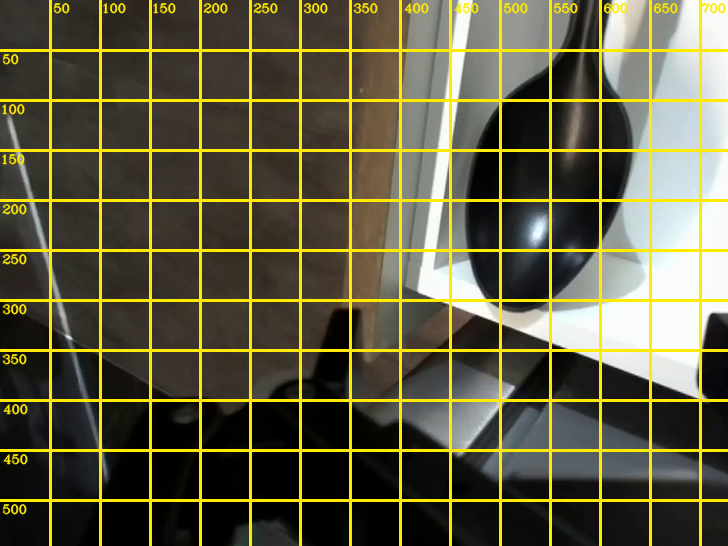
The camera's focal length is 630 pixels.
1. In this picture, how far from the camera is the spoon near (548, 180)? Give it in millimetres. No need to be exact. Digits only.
241
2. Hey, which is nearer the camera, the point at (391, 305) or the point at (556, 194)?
point at (556, 194)
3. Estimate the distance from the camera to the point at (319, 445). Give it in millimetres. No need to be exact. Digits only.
100
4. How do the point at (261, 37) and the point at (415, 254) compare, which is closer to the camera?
point at (415, 254)
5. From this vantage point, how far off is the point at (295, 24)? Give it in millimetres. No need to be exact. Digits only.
1243
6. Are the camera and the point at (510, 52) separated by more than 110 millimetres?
Yes.
